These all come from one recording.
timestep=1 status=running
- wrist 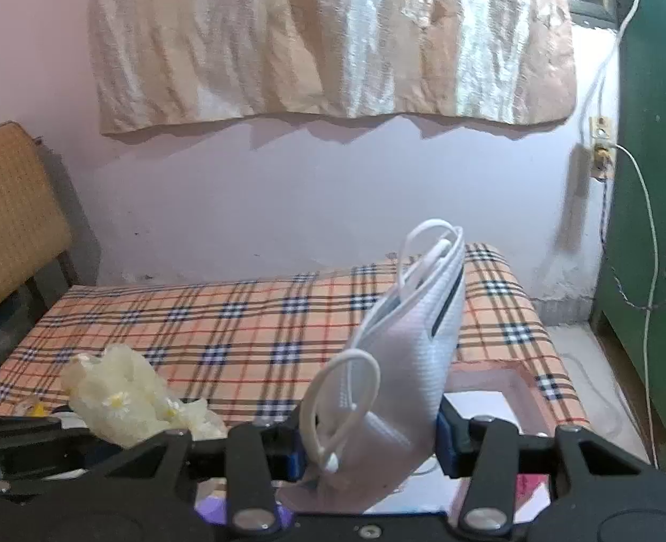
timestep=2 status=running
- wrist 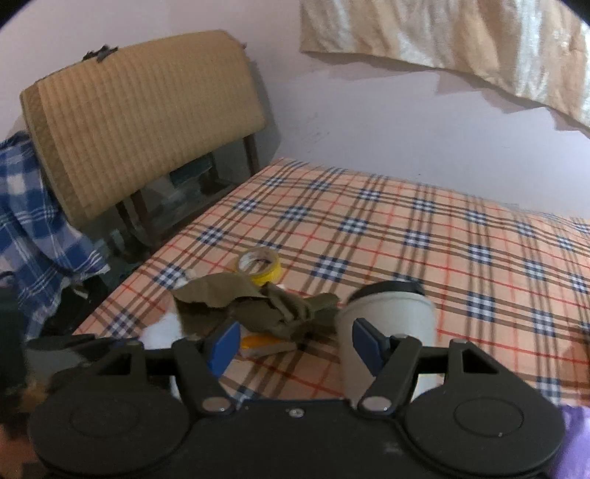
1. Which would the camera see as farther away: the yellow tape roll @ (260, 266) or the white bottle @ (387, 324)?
yellow tape roll
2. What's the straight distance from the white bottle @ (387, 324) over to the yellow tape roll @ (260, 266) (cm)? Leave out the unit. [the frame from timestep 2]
21.4
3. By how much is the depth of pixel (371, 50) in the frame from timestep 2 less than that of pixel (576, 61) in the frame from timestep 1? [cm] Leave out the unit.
10.6
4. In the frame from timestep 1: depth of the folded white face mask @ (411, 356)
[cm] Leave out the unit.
10.5
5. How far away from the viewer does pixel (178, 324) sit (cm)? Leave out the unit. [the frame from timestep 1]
58.4
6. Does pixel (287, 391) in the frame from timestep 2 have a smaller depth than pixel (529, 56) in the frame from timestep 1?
yep
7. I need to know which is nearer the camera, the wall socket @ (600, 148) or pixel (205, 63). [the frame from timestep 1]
wall socket @ (600, 148)
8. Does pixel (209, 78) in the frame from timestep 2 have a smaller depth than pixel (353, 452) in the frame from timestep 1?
nope
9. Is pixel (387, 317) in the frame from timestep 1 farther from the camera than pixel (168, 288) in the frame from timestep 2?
nope
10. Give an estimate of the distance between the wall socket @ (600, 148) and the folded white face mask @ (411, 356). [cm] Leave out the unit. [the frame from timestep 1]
97.5
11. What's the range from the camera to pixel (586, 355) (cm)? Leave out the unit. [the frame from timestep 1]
97.3
